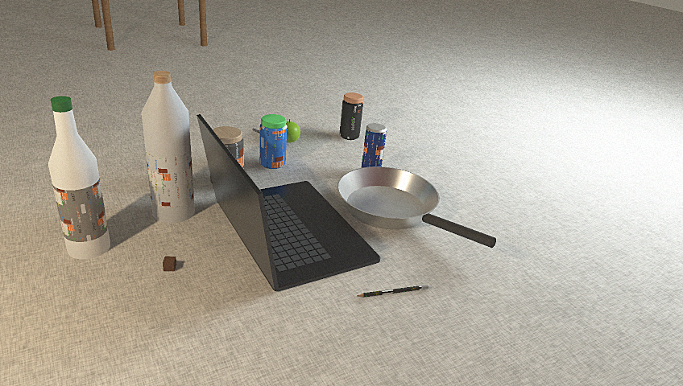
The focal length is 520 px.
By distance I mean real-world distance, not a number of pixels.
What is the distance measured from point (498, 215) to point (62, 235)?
0.955 metres

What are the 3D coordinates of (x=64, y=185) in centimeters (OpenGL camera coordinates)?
(-47.4, 1.3, -88.7)

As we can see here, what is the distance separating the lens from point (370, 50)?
8.077ft

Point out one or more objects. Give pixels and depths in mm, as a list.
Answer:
- bottle [168, 152]: 1011 mm
- block [169, 264]: 951 mm
- jar [351, 116]: 1499 mm
- laptop [291, 221]: 1116 mm

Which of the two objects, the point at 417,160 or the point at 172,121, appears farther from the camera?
the point at 417,160

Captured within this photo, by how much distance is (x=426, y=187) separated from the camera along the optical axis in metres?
1.258

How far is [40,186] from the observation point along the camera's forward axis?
3.845ft

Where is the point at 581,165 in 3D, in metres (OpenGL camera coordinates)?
(0.712, 0.083, -1.536)

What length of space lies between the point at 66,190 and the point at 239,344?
404 mm

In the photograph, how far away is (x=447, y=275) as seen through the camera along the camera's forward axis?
102.3cm

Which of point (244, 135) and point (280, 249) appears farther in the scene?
point (244, 135)

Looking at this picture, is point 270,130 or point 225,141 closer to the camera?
point 225,141

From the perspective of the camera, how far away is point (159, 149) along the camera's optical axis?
3.299 feet

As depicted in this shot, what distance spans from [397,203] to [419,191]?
0.070m

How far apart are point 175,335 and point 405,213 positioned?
589mm

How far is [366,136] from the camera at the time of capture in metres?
1.306

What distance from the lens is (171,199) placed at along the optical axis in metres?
1.065

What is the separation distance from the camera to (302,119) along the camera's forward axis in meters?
1.649
